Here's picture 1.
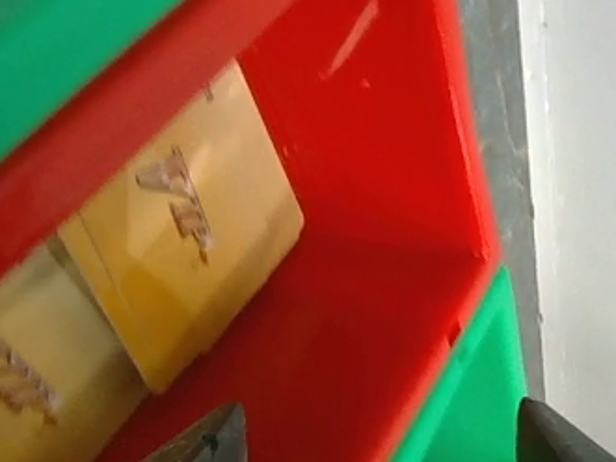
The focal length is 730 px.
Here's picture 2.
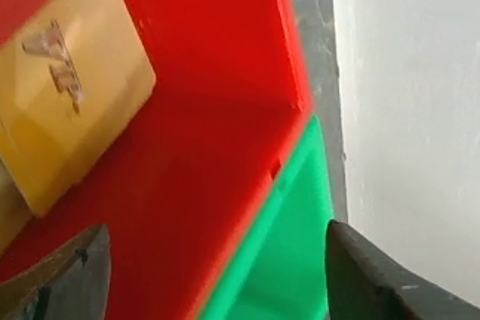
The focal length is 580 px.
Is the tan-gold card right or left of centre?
left

